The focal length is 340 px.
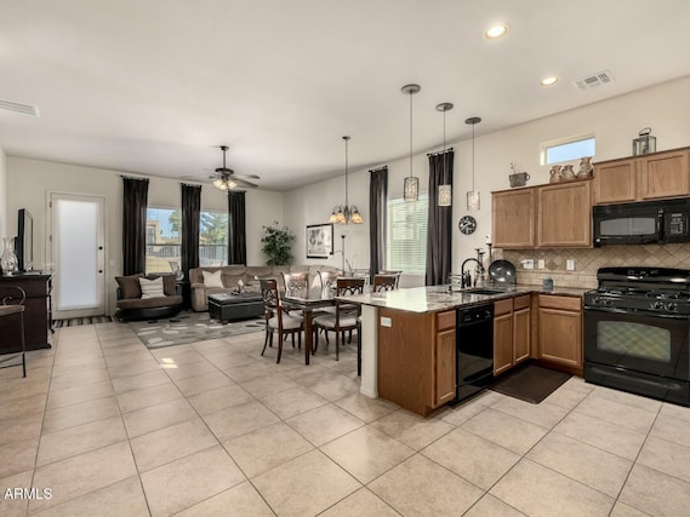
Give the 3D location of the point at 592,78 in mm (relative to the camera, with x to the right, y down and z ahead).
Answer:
(2484, -1810, 3358)

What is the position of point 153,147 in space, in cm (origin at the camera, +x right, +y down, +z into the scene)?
(-318, -186, 578)

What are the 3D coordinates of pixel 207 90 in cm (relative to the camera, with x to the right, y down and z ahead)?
(-148, -183, 375)

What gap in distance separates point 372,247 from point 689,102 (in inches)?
184

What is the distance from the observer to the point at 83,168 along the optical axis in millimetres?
7146

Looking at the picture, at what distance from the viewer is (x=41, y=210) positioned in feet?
22.2

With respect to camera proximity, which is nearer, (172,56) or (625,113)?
(172,56)

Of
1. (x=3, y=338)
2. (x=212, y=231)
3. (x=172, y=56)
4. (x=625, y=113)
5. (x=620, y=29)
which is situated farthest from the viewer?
(x=212, y=231)

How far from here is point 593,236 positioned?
3.64m

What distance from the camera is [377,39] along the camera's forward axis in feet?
9.19

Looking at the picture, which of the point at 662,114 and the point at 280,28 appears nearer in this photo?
the point at 280,28

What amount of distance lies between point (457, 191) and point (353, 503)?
457 centimetres

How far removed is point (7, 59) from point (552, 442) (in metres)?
5.56

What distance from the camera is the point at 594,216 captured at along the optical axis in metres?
3.62

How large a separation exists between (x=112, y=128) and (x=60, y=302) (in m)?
4.17

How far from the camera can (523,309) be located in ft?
12.3

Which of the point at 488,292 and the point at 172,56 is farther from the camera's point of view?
the point at 488,292

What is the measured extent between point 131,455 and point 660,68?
5.47 metres

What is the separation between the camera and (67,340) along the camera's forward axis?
5312 millimetres

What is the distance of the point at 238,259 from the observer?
9.00m

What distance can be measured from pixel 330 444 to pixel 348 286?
220cm

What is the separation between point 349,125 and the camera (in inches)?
187

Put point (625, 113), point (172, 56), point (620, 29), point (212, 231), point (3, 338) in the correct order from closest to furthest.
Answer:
point (620, 29) < point (172, 56) < point (625, 113) < point (3, 338) < point (212, 231)
